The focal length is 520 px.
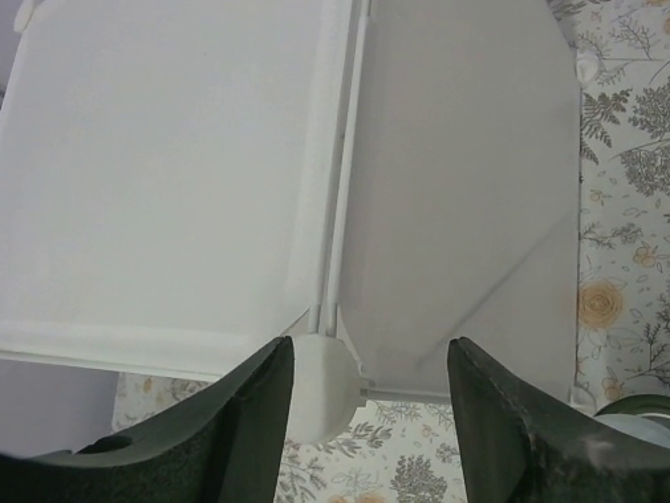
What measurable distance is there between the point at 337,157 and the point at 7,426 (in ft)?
2.595

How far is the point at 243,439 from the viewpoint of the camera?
9.3cm

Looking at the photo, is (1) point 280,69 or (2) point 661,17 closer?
(1) point 280,69

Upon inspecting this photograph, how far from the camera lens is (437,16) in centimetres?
25.0

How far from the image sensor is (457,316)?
9.41 inches

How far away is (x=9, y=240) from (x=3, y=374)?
0.492 metres

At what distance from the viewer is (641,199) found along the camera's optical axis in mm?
406

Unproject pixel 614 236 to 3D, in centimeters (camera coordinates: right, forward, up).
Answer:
(23.1, 41.2, 1.2)

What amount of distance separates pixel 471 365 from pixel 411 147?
130 mm

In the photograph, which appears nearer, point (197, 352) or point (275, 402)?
point (275, 402)

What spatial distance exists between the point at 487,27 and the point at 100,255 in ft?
0.822

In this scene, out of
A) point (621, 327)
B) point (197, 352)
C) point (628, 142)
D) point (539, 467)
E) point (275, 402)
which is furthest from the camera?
point (628, 142)

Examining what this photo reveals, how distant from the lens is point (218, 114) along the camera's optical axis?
0.251m

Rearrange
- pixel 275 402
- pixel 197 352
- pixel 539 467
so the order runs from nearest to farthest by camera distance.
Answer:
pixel 539 467 → pixel 275 402 → pixel 197 352

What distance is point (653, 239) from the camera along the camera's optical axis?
0.392 metres

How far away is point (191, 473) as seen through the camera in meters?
0.068

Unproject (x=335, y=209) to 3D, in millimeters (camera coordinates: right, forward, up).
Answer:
(0, 188, 15)

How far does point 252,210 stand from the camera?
8.47 inches

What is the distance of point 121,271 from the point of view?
0.891 feet

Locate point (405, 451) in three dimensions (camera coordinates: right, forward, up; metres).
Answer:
(0.067, 0.482, -0.191)

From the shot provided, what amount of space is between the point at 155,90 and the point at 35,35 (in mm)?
255

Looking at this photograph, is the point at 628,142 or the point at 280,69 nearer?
the point at 280,69

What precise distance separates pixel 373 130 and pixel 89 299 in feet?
0.598
